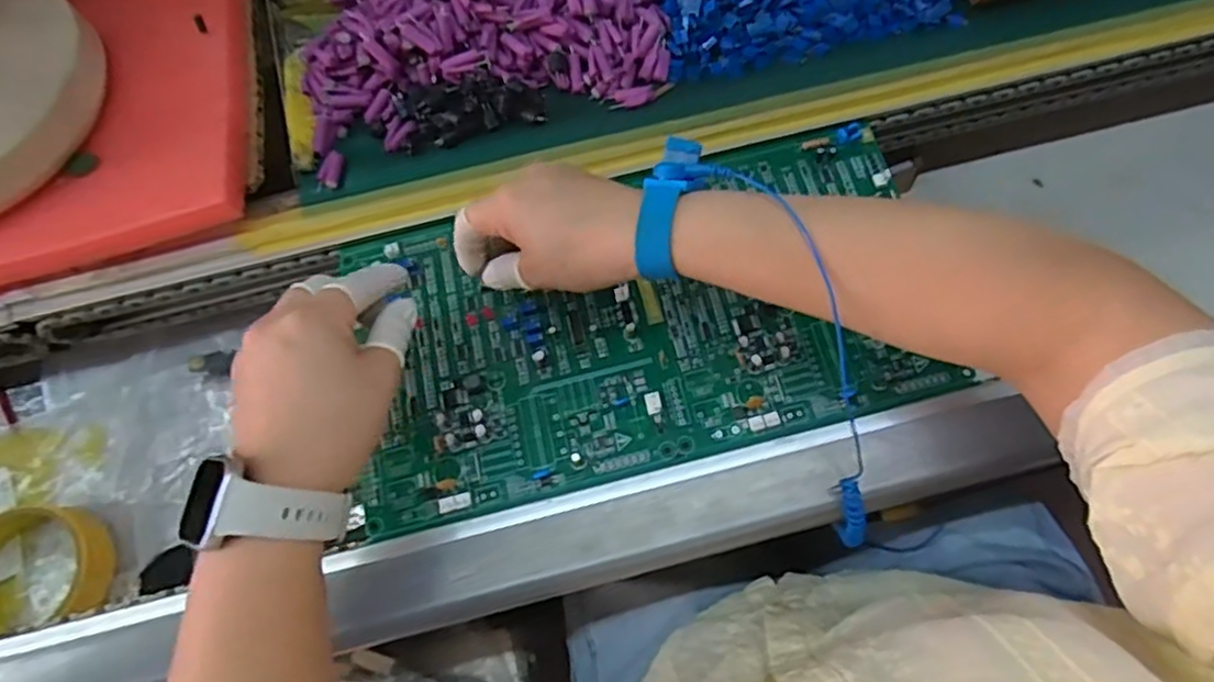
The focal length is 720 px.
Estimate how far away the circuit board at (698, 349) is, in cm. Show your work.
Endpoints: (364, 534), (977, 373)
Actual size: about 38.8 cm
Size in pixels = sqrt((977 - 364)^2 + (534 - 373)^2) = 634 px
Distance = focal length * actual size / size in pixels = 720 * 38.8 / 634 = 44.1 cm
